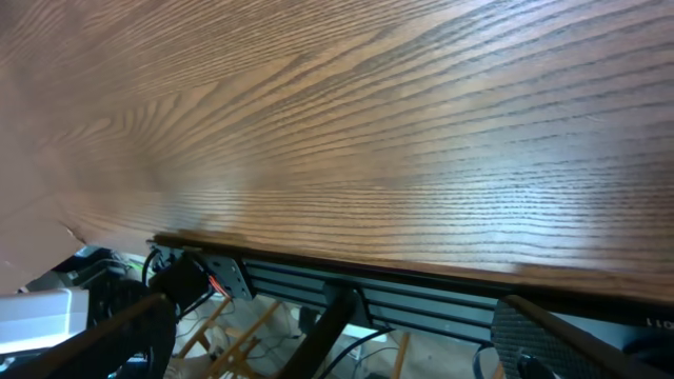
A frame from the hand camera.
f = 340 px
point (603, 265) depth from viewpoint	22.3 cm
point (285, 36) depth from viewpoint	27.2 cm
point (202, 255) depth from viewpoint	46.7 cm
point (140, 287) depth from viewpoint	41.2 cm
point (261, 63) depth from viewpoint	29.8 cm
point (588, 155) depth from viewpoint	20.0 cm
